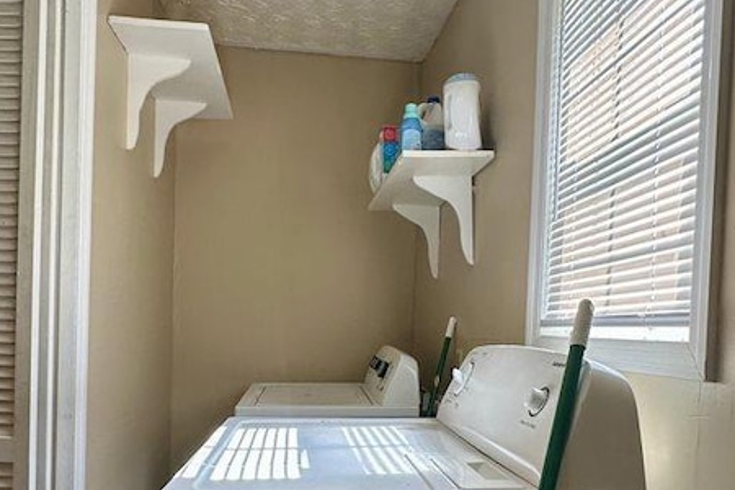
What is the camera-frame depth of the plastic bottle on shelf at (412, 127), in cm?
196.5
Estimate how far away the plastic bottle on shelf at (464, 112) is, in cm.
187.4
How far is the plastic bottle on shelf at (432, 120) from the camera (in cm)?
207.0
